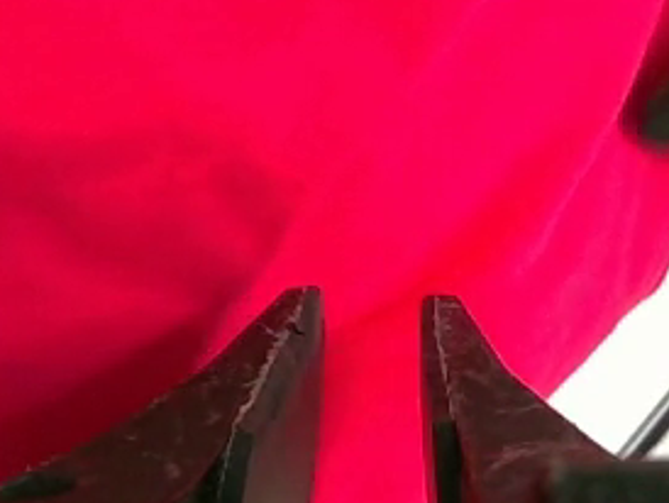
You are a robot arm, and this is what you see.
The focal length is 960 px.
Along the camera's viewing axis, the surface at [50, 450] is 0.09 metres out.
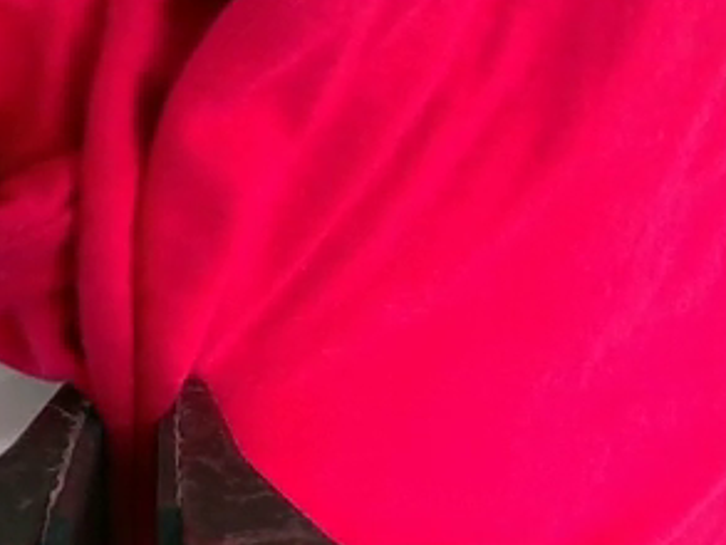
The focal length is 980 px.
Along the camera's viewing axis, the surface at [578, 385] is 0.19 metres out.
